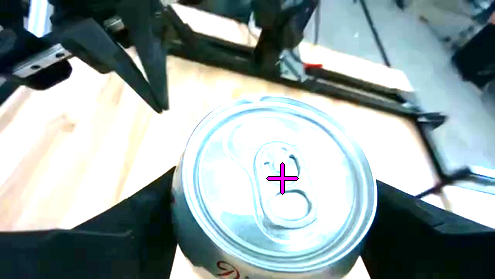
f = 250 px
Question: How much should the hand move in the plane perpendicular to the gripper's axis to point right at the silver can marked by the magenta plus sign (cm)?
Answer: right: 0.1 centimetres, up: 1.6 centimetres

